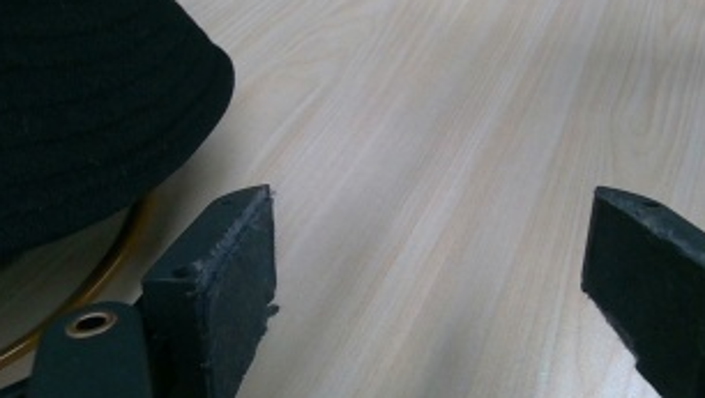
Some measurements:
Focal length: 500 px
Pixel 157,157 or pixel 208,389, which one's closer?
pixel 208,389

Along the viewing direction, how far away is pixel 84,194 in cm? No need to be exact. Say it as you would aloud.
eleven centimetres

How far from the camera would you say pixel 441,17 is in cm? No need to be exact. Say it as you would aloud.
thirty centimetres

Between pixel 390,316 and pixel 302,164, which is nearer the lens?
pixel 390,316

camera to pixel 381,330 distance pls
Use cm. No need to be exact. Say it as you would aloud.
eighteen centimetres

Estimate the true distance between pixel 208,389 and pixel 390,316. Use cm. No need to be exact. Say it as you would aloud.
eleven centimetres

